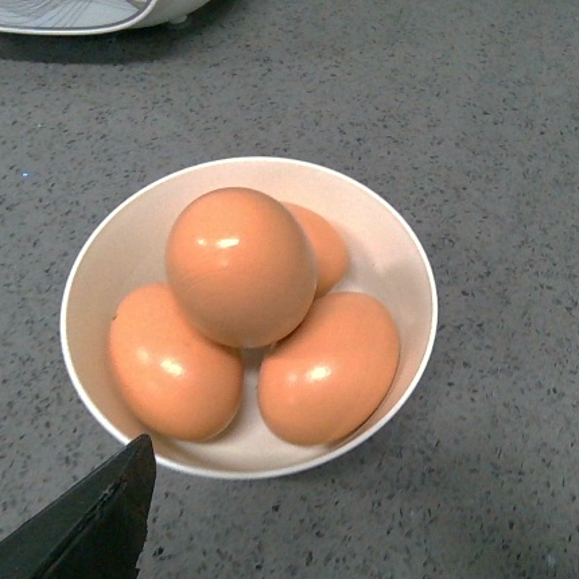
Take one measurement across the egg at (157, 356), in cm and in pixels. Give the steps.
Real size ~ 5.0 cm
Edge pixels: (114, 316), (228, 423)
Size in pixels = sqrt((228 - 114)**2 + (423 - 316)**2) = 156 px
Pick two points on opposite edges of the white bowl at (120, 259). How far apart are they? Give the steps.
Real size ~ 11.5 cm
Edge pixels: (61, 318), (436, 318)
Size in pixels = 436 - 61 = 375 px
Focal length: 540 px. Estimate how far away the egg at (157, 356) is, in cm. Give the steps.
Depth = focal length * real size / size in pixels = 540 * 5.0 / 156 = 17.3 cm
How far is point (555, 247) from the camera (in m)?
0.240
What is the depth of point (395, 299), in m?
0.186
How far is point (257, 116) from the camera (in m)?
0.278
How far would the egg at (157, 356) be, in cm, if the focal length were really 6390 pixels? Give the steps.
Depth = focal length * real size / size in pixels = 6390 * 5.0 / 156 = 204.8 cm
